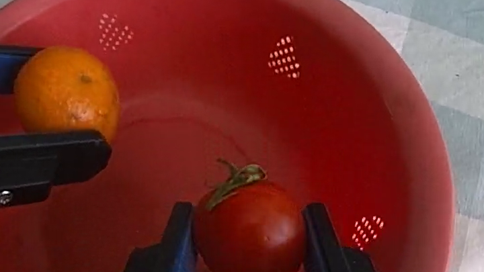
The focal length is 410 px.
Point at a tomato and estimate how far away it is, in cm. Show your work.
Pixel: (251, 236)
Edge pixels: (194, 224), (304, 224)
Size in the image = 304 − 194 = 110 px
Actual size ≈ 2.9 cm
Depth = focal length × actual size ÷ size in the image = 410 × 2.9 ÷ 110 = 10.8 cm
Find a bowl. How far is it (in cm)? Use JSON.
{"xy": [388, 74], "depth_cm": 13.2}
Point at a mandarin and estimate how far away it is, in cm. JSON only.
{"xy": [67, 89], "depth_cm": 12.2}
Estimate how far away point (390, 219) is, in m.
0.116
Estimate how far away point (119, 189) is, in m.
0.169
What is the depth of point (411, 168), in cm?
11.5
